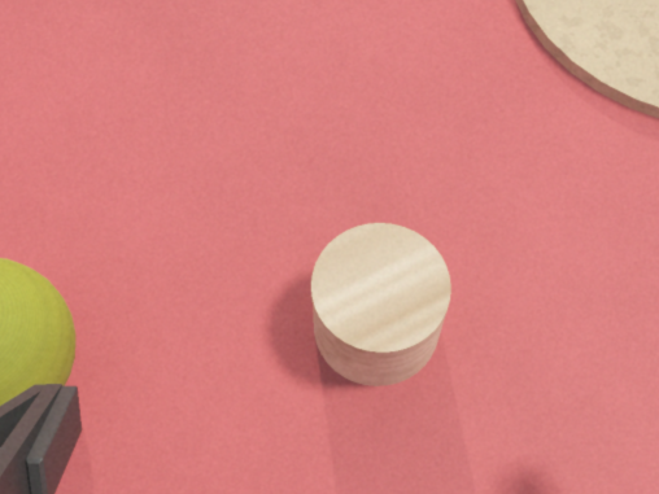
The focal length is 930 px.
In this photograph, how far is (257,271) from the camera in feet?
0.66

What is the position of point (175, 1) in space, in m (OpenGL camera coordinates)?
(-0.039, 0.062, -0.232)

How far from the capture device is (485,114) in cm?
21.7

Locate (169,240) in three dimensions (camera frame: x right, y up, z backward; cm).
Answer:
(-3.5, 0.1, -20.4)

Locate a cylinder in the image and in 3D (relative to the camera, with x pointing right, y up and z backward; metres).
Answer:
(379, 302), at (0.009, -0.010, -0.174)

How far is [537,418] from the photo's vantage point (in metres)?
0.19

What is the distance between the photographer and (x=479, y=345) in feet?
0.64

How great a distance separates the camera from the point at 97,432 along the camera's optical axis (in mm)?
186

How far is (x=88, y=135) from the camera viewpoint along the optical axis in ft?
0.71

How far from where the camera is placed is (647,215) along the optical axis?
0.676 ft

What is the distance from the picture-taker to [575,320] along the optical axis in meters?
0.20

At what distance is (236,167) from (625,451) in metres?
0.10
